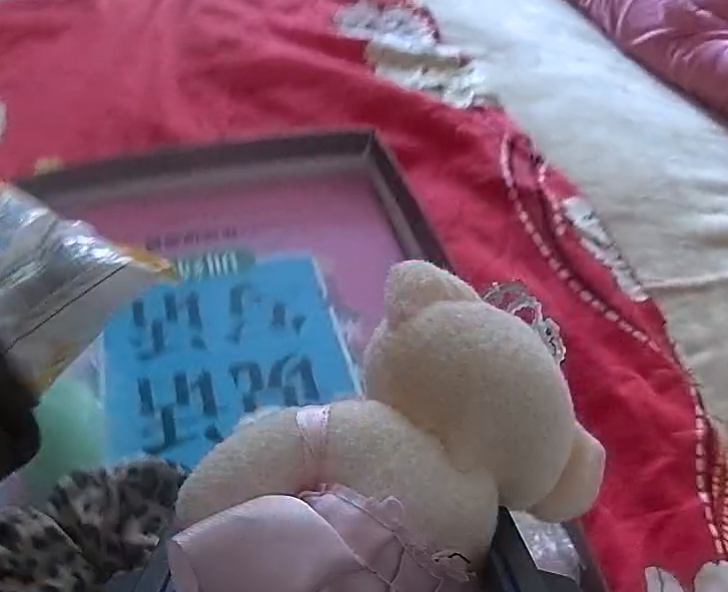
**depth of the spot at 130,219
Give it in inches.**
approximately 13.1 inches

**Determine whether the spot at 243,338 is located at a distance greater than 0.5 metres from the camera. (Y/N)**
N

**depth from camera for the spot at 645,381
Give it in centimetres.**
approximately 28.9 centimetres

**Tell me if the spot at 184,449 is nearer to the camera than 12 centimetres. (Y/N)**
N

